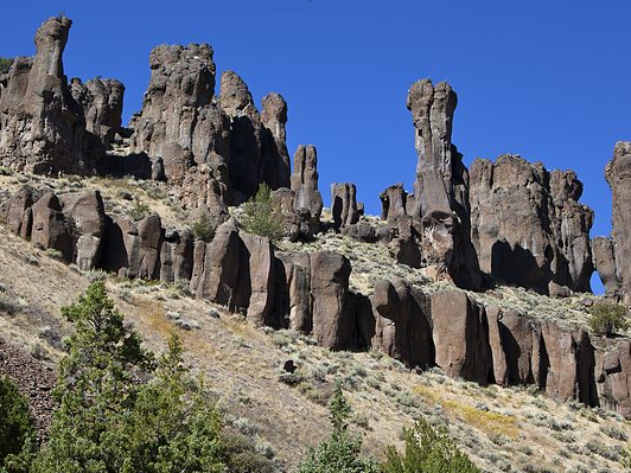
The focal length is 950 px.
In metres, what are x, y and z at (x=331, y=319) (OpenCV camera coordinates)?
(0.76, 3.97, 45.39)

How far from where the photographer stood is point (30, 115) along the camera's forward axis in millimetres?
62087

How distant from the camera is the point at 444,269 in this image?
223 ft

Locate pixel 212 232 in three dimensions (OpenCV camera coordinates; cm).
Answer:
(-575, -20, 5295)

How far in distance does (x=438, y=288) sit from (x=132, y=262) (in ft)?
79.8

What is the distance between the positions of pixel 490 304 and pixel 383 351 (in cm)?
1364

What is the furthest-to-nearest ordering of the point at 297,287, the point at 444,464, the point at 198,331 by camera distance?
1. the point at 297,287
2. the point at 198,331
3. the point at 444,464

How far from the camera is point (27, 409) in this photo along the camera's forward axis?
1841 cm

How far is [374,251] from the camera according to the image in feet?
224

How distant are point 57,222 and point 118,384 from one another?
2988 cm

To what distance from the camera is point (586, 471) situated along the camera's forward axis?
36224mm

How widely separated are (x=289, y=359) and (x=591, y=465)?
1255 cm

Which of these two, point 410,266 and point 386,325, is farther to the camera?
point 410,266

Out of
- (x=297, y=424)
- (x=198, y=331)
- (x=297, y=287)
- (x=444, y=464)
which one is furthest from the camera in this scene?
(x=297, y=287)

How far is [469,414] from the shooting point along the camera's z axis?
131ft

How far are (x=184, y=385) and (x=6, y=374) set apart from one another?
431 inches

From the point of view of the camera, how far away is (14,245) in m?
41.6

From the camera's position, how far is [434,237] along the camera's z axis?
229ft

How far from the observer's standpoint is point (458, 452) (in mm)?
21403

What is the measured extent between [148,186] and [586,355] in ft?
102

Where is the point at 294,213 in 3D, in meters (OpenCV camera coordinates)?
(-1.48, -1.60, 67.55)

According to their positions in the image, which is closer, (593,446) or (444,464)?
(444,464)

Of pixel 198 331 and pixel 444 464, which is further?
pixel 198 331
